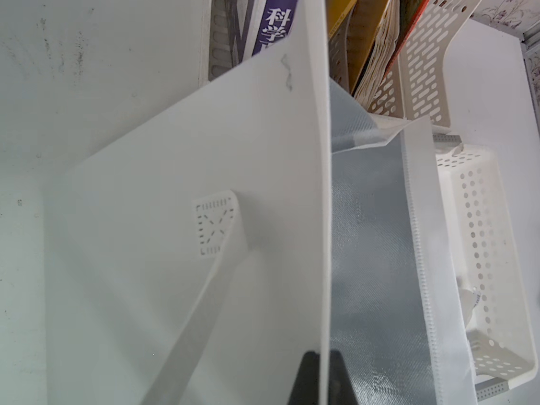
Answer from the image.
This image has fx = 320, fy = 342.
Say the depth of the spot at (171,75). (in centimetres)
40.7
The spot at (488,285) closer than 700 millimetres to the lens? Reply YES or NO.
YES
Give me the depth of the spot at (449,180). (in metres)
0.496
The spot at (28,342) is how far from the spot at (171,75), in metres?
0.285
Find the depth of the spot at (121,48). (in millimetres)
398
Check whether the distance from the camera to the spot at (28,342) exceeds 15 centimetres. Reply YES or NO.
YES
